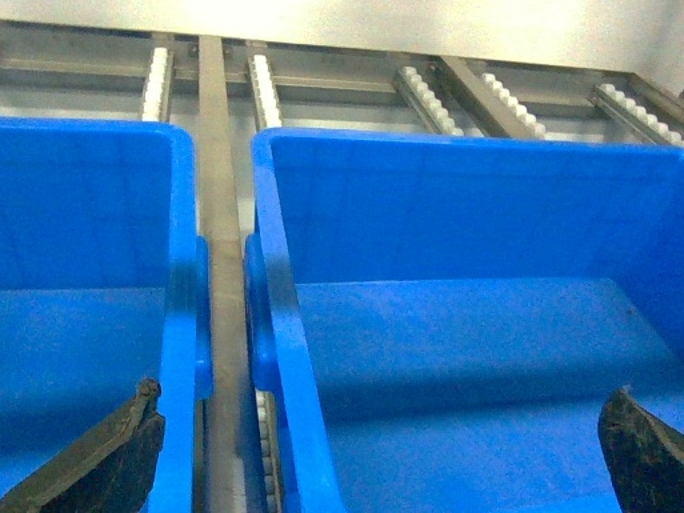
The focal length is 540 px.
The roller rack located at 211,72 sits 842 mm from the camera.
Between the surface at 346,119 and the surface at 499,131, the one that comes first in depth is the surface at 499,131.
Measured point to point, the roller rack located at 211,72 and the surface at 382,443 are 651 mm apart.
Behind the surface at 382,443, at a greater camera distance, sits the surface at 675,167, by 111 mm.
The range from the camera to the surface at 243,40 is 969 mm.
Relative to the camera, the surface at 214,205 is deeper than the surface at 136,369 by 152 mm.
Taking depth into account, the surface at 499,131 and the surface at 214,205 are 518 mm apart.
